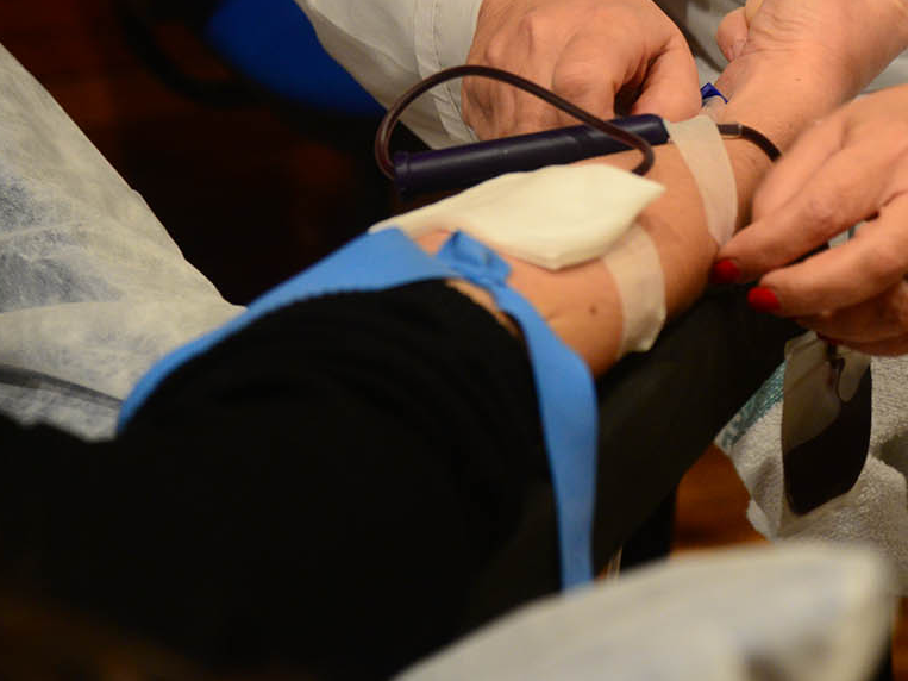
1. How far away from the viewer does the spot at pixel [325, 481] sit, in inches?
37.8 in
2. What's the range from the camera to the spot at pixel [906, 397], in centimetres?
146.6 cm
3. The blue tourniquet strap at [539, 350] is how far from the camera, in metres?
1.067 m
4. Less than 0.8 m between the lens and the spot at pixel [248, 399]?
no
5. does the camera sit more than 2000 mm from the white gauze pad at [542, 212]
no
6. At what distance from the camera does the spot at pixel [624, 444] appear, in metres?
1.106 m
